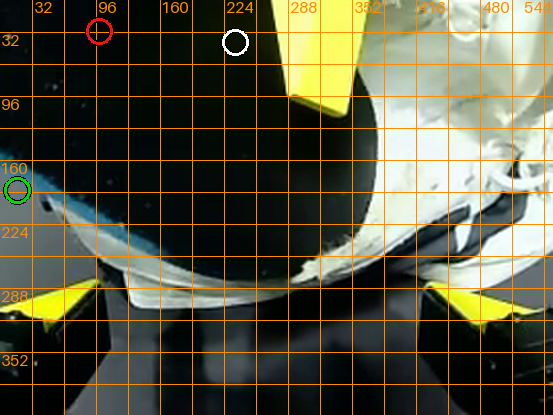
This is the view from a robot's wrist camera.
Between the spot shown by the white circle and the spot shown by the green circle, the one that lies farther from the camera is the spot shown by the green circle.
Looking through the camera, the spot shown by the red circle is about sixty-four millimetres away.
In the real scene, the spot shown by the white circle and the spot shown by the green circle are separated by one hundred ninety millimetres, point to point.
